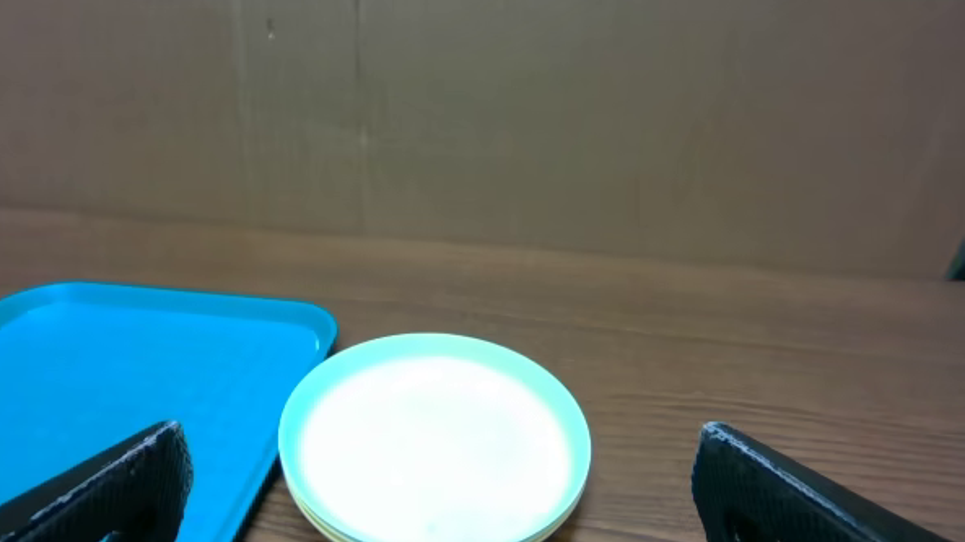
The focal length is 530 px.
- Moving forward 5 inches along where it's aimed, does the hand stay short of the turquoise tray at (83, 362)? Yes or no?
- yes
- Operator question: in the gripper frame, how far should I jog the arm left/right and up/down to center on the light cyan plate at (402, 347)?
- left: 1.2 inches / down: 6.1 inches
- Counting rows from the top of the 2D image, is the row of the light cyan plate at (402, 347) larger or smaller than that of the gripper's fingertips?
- smaller
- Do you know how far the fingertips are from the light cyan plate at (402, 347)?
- approx. 12.0 inches
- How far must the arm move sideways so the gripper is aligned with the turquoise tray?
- left: 10.8 inches
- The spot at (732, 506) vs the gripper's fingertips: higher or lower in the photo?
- lower
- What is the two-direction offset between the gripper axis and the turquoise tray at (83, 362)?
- left: 10.8 inches / down: 6.6 inches
